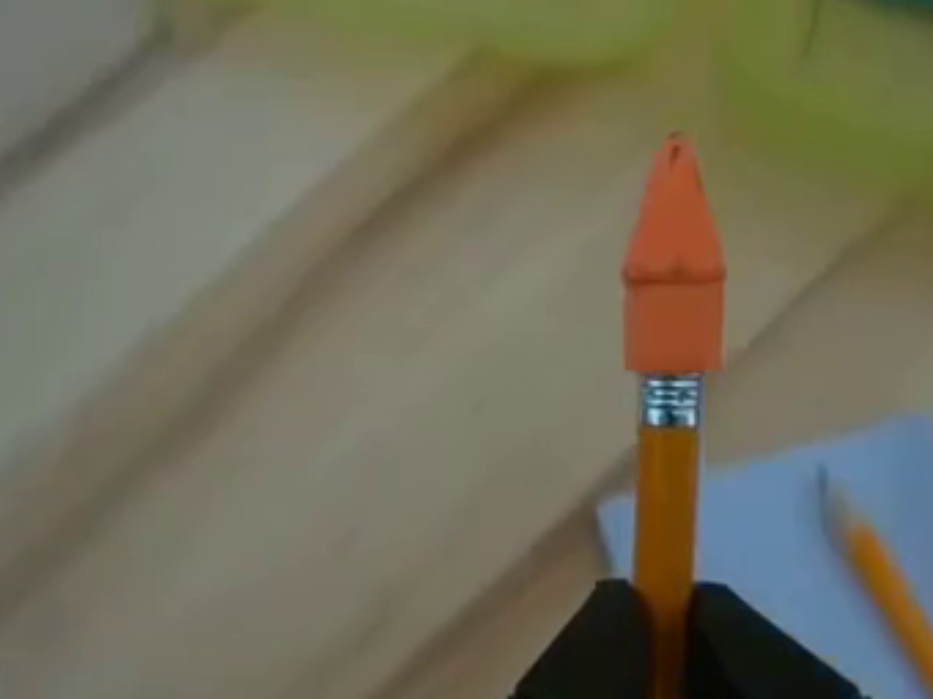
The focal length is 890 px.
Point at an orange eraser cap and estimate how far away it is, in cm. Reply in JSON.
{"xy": [673, 267], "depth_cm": 9.1}
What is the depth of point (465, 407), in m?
0.20
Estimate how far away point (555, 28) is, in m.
0.20
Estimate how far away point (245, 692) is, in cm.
18.7
